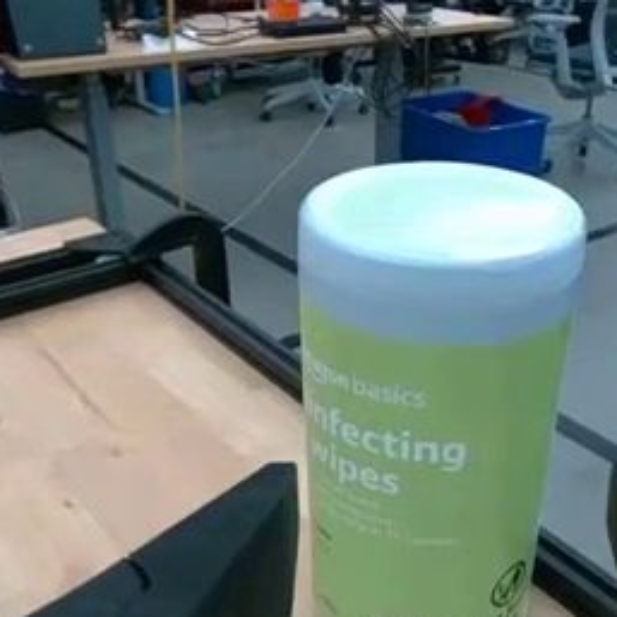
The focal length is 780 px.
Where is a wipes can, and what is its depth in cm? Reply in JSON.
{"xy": [440, 414], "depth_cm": 26.9}
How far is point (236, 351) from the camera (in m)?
0.599
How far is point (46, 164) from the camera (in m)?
3.508
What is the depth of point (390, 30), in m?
2.624
